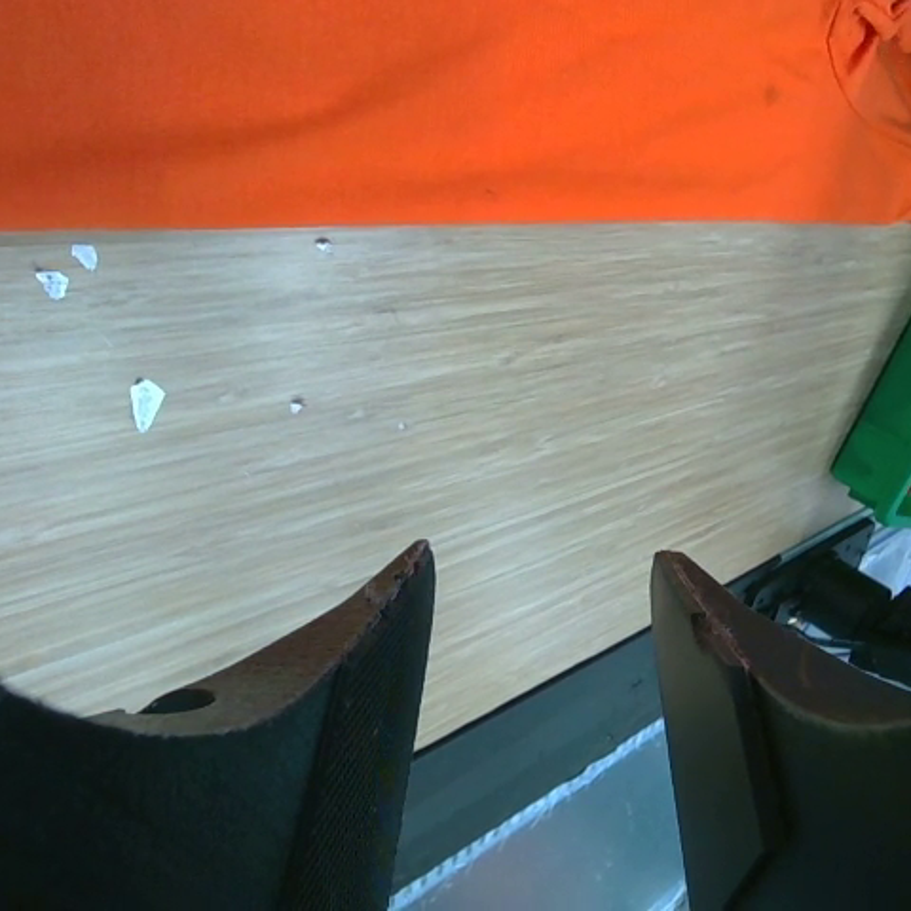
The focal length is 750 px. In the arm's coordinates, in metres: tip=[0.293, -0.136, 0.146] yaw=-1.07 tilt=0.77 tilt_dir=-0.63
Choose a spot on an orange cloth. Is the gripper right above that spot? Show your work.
Orange cloth: pixel (112, 112)
Spot straight below the gripper: (266, 342)
Gap right in the image: about -0.026 m
Gap up in the image: about 0.070 m
Image right, in the arm's axes = (cos(yaw), sin(yaw)) = (cos(-1.07), sin(-1.07)) = (0.480, -0.877)
Image up, in the arm's axes = (-sin(yaw), cos(yaw)) = (0.877, 0.480)
Move = gap right * image right + gap up * image up = -0.026 * (0.480, -0.877) + 0.070 * (0.877, 0.480) = (0.049, 0.056) m
Goal = tip + move = (0.293, -0.136) + (0.049, 0.056) = (0.342, -0.080) m
Length of the move = sqrt(0.049^2 + 0.056^2) = 0.074 m
Lined up (within 0.02 m)? 0.074 >= 0.02, so no
